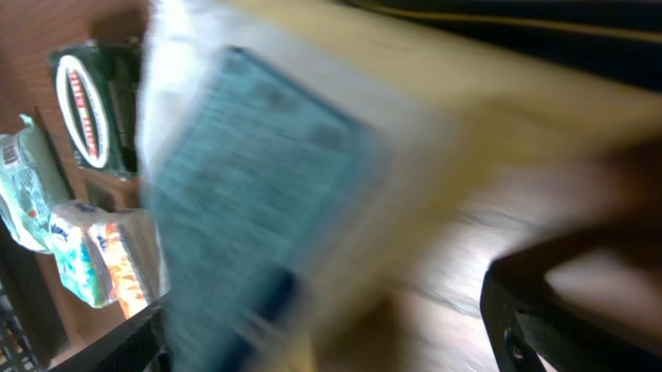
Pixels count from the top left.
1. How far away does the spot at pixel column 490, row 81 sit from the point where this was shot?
82mm.
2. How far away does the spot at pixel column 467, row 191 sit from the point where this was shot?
94mm.
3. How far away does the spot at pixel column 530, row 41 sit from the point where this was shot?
76mm.
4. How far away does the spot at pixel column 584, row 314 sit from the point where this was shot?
71mm.
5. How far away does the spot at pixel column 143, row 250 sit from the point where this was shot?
195mm.
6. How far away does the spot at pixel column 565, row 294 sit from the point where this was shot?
88mm.
